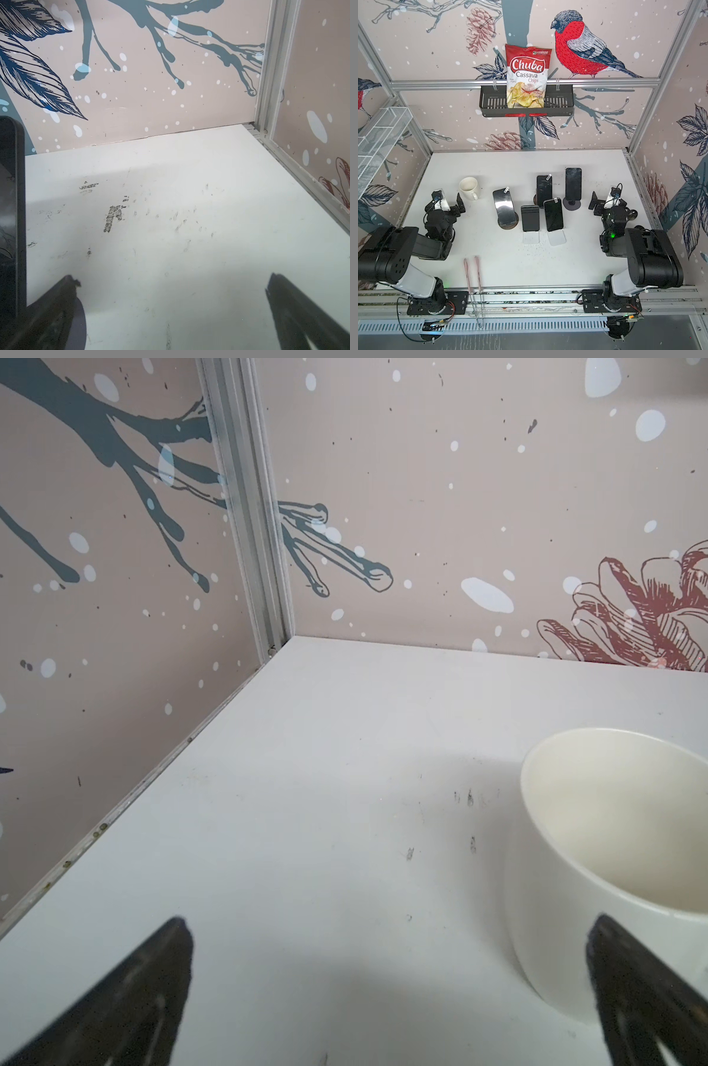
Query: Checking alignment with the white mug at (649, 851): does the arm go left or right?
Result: Easy: right.
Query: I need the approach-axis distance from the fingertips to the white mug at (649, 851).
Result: It's 2.7 in.
